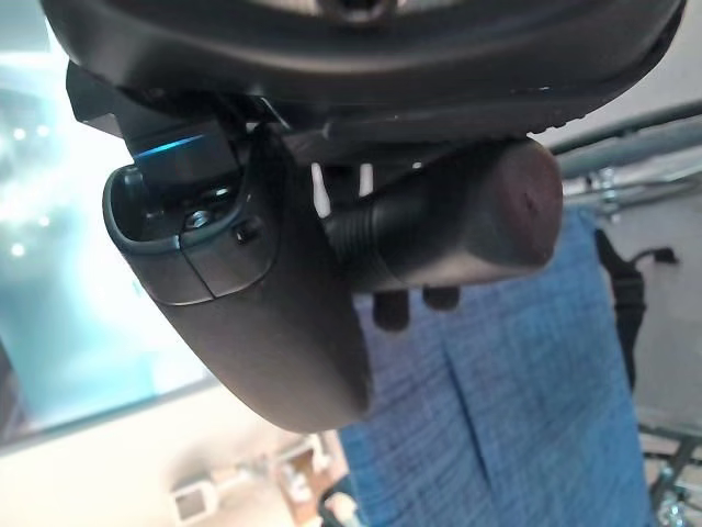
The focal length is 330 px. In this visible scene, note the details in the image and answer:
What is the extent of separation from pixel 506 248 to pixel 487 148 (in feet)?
0.079

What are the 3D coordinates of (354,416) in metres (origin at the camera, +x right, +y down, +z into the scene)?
(0.002, 0.039, 0.091)

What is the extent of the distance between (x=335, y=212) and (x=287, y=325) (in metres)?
0.053

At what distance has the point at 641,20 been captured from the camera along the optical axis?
0.157 ft

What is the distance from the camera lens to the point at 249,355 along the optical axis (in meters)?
0.071

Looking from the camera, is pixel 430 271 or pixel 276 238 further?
pixel 430 271

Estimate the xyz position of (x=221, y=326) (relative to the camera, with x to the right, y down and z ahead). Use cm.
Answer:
(-2.5, 1.0, 6.5)

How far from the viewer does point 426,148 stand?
8.0cm

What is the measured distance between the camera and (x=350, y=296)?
0.083 meters

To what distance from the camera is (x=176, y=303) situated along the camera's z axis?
6.2cm

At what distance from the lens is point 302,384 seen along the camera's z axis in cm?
7.9

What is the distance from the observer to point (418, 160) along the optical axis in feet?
0.291

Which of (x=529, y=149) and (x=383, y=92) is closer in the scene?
(x=383, y=92)

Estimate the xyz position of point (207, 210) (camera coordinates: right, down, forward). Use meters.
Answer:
(-0.024, -0.011, 0.057)

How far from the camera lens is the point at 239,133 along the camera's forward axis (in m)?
0.058

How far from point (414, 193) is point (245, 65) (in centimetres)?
5.4

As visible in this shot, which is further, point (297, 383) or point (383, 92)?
point (297, 383)

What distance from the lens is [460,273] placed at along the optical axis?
0.087m

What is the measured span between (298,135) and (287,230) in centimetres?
1.9

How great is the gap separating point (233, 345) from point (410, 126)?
55 millimetres

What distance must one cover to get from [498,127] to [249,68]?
4.5 cm
